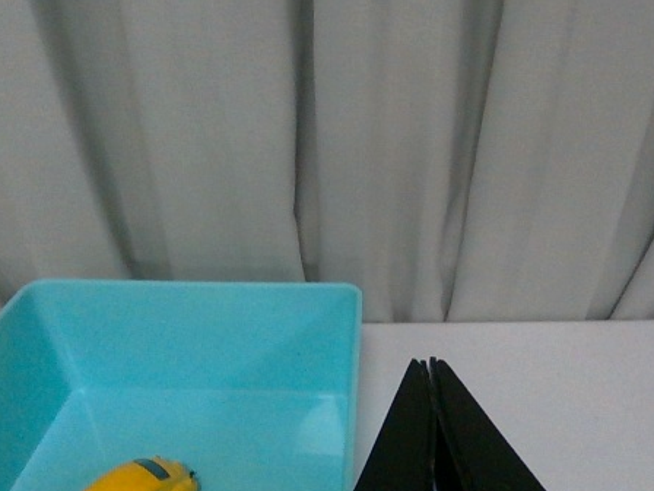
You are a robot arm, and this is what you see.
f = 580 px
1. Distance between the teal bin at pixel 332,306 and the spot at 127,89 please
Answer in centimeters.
about 21.2 cm
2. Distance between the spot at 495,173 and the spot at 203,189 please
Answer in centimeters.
about 21.8 cm
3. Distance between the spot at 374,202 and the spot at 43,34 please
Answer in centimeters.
about 24.9 cm
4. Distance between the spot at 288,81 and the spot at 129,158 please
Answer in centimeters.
about 14.5 cm
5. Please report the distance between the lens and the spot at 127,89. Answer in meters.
about 0.423 m
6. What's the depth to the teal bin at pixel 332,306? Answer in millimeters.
about 411 mm
